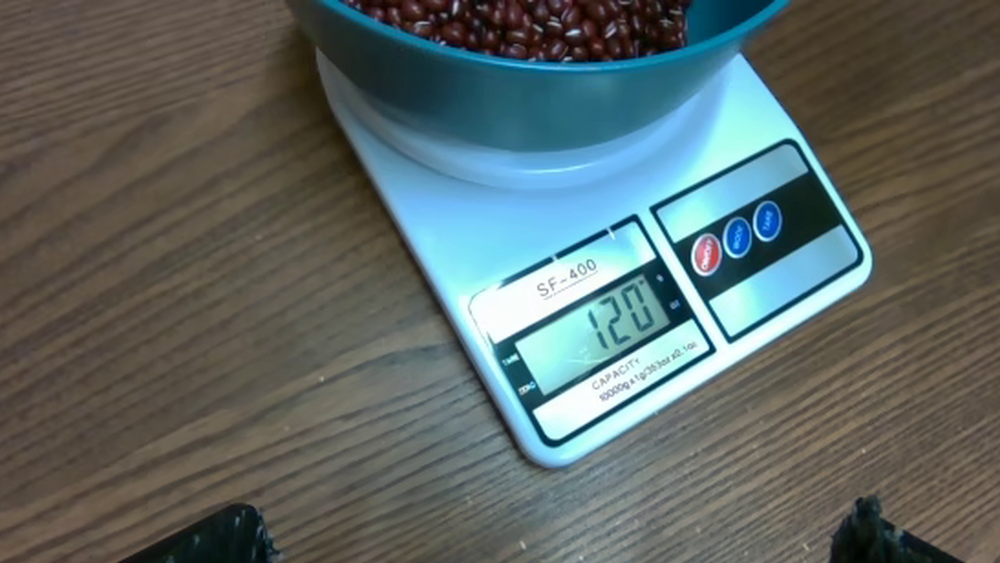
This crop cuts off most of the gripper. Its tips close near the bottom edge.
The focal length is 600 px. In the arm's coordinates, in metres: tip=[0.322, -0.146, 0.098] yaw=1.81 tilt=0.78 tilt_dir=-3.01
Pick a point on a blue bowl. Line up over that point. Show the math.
Blue bowl: pixel (470, 97)
Where the gripper would land: (520, 533)
Gap right in the picture ~ -0.020 m
Gap up in the picture ~ 0.099 m
Picture right, in the arm's axes = (cos(yaw), sin(yaw)) = (cos(1.81), sin(1.81)) = (-0.237, 0.972)
Picture up, in the arm's axes = (-sin(yaw), cos(yaw)) = (-0.972, -0.237)
Move = gap right * picture right + gap up * picture up = -0.020 * (-0.237, 0.972) + 0.099 * (-0.972, -0.237) = (-0.091, -0.043) m
New position = tip + move = (0.322, -0.146) + (-0.091, -0.043) = (0.231, -0.189) m
Length of the move = sqrt((-0.091)**2 + (-0.043)**2) = 0.101 m
Lined up before the move (within 0.02 m)? 0.101 >= 0.02, so no
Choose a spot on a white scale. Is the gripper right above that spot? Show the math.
White scale: pixel (624, 256)
Where the gripper would land: (520, 533)
Gap right in the picture ~ 0.031 m
Gap up in the picture ~ 0.091 m
Picture right, in the arm's axes = (cos(yaw), sin(yaw)) = (cos(1.81), sin(1.81)) = (-0.237, 0.972)
Picture up, in the arm's axes = (-sin(yaw), cos(yaw)) = (-0.972, -0.237)
Move = gap right * picture right + gap up * picture up = 0.031 * (-0.237, 0.972) + 0.091 * (-0.972, -0.237) = (-0.096, 0.009) m
New position = tip + move = (0.322, -0.146) + (-0.096, 0.009) = (0.226, -0.137) m
Length of the move = sqrt((-0.096)**2 + 0.009**2) = 0.096 m
Lined up (within 0.02 m)? 0.096 >= 0.02, so no
